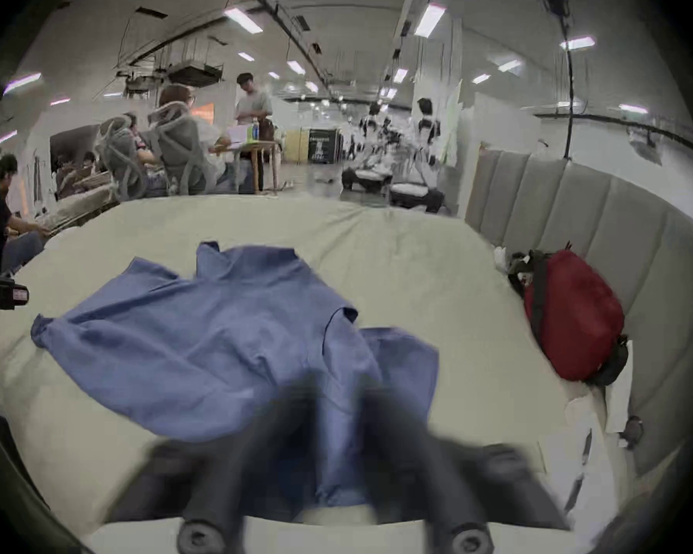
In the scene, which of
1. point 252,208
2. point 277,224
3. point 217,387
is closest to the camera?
point 217,387

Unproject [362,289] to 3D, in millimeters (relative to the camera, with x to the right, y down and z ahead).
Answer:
(28, 23, 394)

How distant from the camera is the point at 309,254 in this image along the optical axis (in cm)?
48.5

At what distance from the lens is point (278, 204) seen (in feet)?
2.687

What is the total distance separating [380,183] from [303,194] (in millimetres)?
1294

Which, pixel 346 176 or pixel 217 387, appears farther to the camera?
pixel 346 176

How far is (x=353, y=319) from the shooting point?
311mm

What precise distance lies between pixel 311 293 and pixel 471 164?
303.0 cm

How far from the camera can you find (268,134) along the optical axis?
1737mm

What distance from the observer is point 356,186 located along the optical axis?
3.505m

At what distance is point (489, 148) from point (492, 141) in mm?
2239

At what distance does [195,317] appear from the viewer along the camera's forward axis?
0.265 metres

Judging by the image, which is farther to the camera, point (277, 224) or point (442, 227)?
point (442, 227)

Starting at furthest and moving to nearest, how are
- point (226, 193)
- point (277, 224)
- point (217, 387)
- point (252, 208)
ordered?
point (226, 193) → point (252, 208) → point (277, 224) → point (217, 387)

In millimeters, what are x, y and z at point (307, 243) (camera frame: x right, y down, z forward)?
(-95, -83, 533)

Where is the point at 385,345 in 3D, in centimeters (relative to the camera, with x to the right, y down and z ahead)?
(4.9, 8.5, 26.2)

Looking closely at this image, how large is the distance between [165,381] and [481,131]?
10.986ft

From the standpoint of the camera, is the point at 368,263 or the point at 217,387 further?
the point at 368,263

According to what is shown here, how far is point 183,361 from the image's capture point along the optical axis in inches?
8.04

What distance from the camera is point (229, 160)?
131.2cm

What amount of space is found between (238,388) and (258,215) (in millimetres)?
620

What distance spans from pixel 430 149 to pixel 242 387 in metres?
3.114

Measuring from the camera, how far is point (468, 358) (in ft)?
0.918
